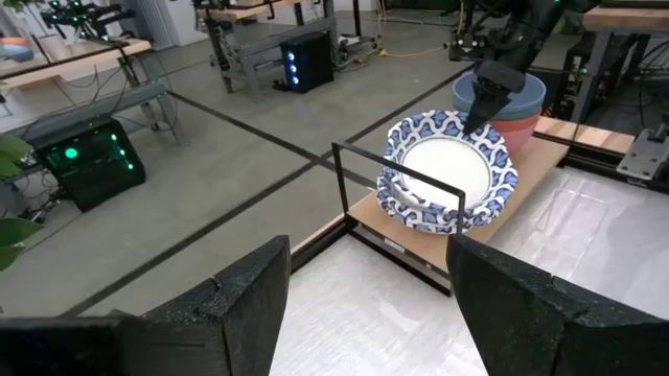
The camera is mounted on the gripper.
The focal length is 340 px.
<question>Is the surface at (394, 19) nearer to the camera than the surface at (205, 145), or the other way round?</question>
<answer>surface at (205, 145)</answer>
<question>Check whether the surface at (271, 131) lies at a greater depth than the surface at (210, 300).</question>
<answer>yes</answer>
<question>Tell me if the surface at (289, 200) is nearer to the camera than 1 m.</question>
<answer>no</answer>
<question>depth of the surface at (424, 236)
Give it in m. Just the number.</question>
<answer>0.50</answer>
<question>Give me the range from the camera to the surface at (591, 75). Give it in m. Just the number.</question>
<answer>1.62</answer>
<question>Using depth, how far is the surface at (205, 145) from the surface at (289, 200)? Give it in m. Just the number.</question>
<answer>1.15</answer>
